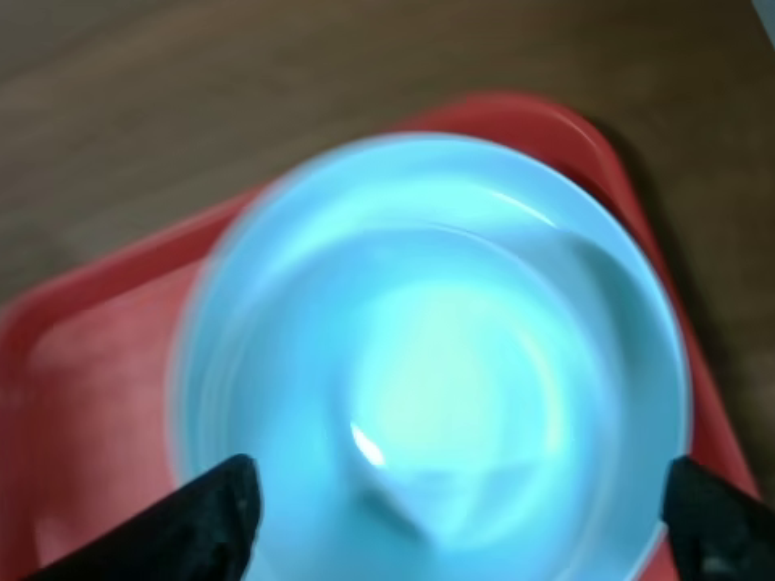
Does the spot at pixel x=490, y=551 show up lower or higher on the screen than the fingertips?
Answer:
Lower.
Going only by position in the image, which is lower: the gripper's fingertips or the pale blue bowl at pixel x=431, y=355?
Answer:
The gripper's fingertips.
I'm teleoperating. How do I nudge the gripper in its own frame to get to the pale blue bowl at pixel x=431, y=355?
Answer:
Left: 1.2 centimeters, then down: 3.3 centimeters, then forward: 9.7 centimeters.
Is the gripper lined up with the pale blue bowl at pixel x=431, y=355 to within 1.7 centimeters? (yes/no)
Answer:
No.
